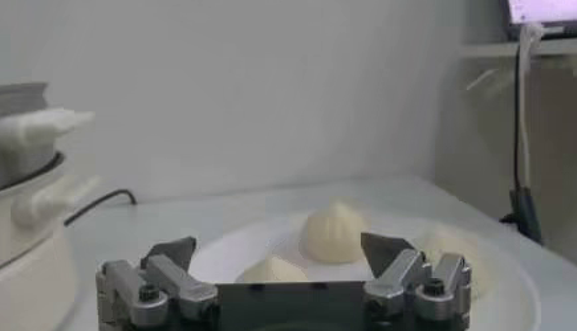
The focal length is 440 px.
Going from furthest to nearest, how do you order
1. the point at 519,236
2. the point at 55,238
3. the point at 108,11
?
the point at 108,11 > the point at 519,236 > the point at 55,238

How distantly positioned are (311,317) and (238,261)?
37.1 cm

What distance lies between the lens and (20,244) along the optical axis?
0.344 metres

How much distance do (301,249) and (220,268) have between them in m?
0.101

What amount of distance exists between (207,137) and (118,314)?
2.015 ft

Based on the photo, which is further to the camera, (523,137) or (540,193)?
(540,193)

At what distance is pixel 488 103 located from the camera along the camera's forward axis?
0.838 metres

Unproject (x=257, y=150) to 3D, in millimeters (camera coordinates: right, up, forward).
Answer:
(-54, 27, 773)

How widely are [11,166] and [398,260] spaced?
29.9 centimetres

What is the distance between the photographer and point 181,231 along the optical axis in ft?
2.046

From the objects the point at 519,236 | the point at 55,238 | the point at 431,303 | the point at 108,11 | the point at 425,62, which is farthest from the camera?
the point at 425,62

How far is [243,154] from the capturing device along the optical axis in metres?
0.769

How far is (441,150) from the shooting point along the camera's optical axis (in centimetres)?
84.0

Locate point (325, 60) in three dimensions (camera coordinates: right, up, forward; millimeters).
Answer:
(64, 183, 761)

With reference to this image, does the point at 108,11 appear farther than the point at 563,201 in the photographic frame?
No

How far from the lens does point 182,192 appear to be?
764mm

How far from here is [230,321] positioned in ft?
0.468

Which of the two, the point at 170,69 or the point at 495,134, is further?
the point at 495,134

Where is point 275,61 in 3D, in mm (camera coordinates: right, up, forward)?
(-23, 178, 745)

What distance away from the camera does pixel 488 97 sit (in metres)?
0.829

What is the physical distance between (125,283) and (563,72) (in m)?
0.902

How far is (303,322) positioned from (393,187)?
0.650 m

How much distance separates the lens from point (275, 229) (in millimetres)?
574
